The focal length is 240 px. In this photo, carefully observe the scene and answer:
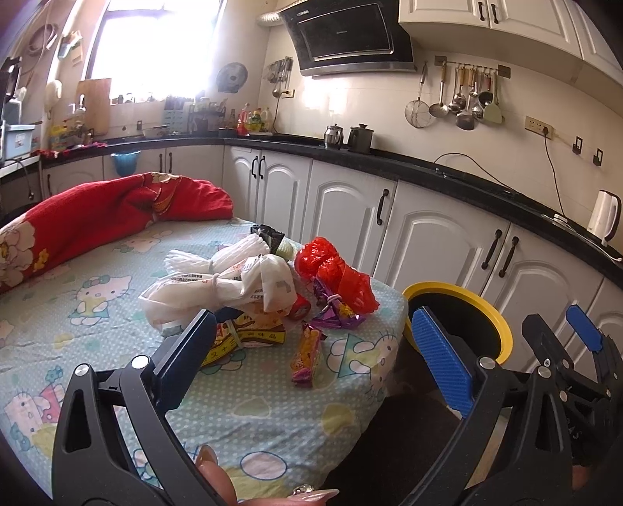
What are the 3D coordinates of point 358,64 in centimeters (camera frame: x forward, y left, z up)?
(113.0, -29.0, 112.3)

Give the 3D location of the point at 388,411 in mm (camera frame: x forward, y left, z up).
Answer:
(254, -104, -218)

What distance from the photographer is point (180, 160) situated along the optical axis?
1.28 metres

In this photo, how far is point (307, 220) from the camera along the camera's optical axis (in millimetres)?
1070

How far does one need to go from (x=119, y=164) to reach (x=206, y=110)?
99.6 cm

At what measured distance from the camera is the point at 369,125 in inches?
51.31

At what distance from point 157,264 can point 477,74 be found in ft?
4.88

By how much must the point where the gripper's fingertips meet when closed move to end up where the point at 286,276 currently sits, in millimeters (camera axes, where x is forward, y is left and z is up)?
(83, 22, 9)

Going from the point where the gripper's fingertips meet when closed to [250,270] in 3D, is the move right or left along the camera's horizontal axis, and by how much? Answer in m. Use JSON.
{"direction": "left", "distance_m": 0.053}

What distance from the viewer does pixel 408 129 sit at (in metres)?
1.14

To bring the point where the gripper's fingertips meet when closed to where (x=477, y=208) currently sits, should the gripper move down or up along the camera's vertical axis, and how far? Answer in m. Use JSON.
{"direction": "up", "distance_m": 0.150}

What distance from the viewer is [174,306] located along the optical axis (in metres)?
0.20

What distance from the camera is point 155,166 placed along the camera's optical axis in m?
1.16

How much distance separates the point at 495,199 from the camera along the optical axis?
1.663 feet

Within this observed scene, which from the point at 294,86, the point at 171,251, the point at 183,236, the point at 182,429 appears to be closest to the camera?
the point at 182,429

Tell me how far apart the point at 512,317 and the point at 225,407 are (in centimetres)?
78.4

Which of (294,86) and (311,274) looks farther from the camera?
(294,86)

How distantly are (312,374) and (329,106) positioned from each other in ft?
5.52

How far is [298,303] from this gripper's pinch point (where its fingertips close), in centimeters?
15.4

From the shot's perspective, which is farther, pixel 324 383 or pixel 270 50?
pixel 270 50

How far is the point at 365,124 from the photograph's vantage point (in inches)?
48.36

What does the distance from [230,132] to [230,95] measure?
0.52 meters

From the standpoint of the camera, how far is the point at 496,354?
0.34 m

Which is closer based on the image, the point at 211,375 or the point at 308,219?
the point at 211,375

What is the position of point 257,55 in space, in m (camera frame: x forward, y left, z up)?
(1.703, 0.513, 1.835)

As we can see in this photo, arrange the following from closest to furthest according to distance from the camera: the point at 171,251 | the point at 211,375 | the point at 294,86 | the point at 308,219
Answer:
1. the point at 211,375
2. the point at 171,251
3. the point at 308,219
4. the point at 294,86

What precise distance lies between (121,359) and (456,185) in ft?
2.61
